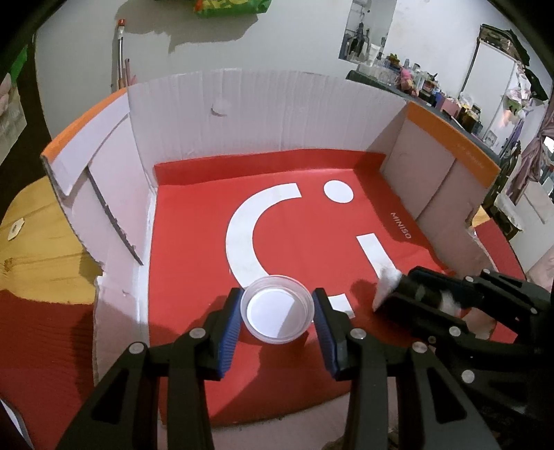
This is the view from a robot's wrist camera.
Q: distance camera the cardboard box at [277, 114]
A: 16.6 cm
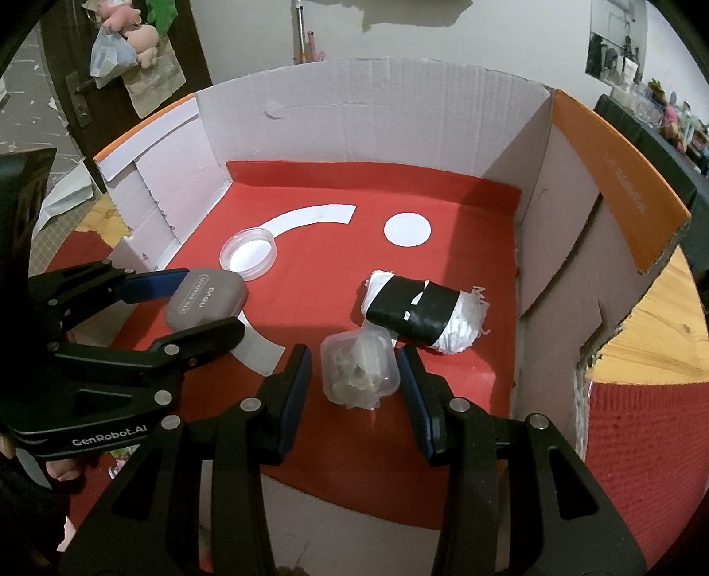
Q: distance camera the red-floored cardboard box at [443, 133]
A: 15.3 cm
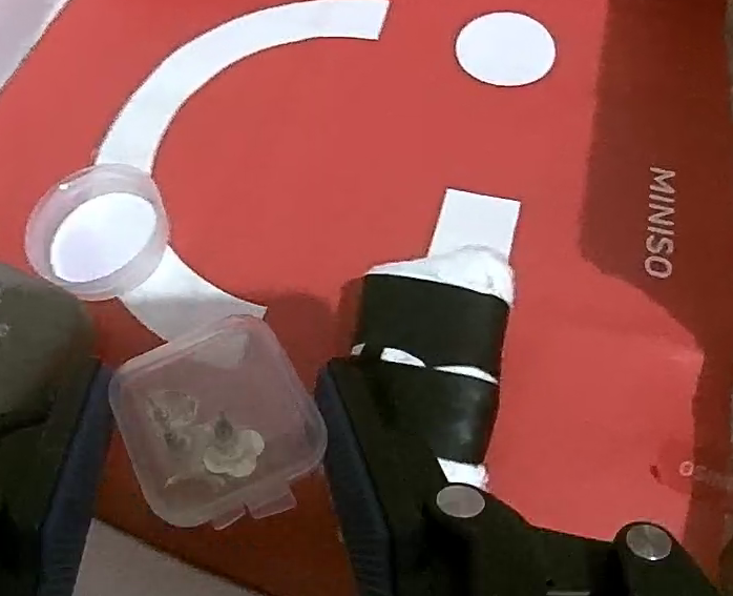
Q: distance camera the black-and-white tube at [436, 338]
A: 13.0 cm
